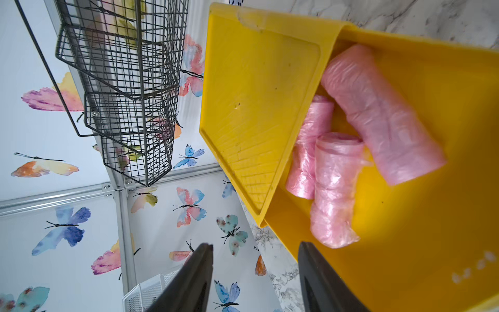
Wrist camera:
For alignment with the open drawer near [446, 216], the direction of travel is right.
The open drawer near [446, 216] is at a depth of 130 millimeters.
